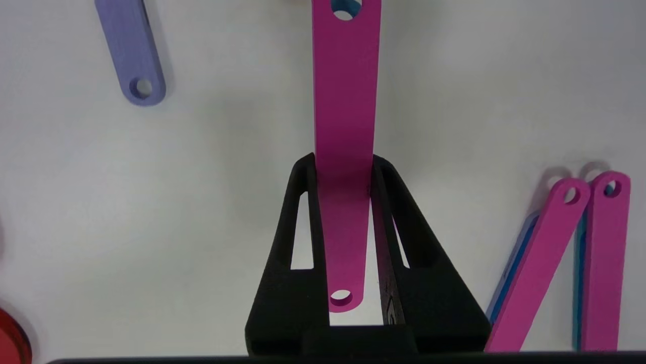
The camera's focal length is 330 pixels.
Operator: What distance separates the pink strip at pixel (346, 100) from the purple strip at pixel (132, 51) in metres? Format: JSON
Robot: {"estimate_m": 0.106}
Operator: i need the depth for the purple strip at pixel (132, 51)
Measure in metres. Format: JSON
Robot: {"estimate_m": 0.146}
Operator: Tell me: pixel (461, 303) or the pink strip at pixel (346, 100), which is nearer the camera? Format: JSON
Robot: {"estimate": "pixel (461, 303)"}
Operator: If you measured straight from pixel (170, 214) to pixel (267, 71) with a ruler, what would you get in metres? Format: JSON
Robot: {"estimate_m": 0.091}
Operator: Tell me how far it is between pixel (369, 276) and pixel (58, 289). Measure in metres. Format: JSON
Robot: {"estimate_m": 0.175}
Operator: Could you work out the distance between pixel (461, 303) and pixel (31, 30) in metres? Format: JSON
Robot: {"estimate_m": 0.205}
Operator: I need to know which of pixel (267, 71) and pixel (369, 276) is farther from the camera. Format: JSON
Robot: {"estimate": "pixel (369, 276)"}
